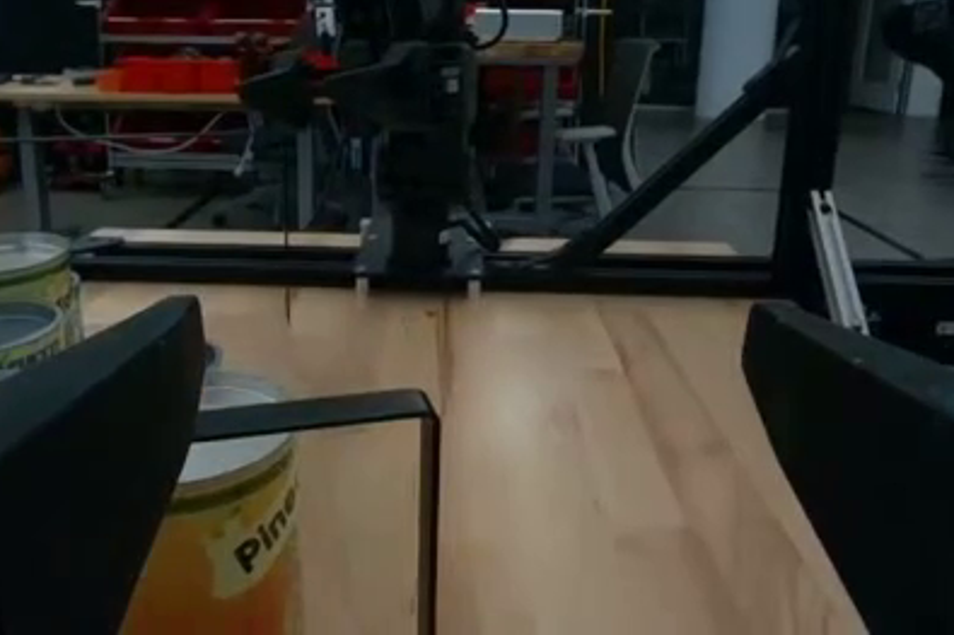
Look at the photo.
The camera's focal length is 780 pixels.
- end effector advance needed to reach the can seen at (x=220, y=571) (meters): 0.078
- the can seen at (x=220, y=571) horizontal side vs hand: left
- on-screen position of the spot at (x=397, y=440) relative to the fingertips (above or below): below
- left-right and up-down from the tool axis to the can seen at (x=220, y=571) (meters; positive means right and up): -0.068, -0.119
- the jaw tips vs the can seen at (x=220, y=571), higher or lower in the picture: higher
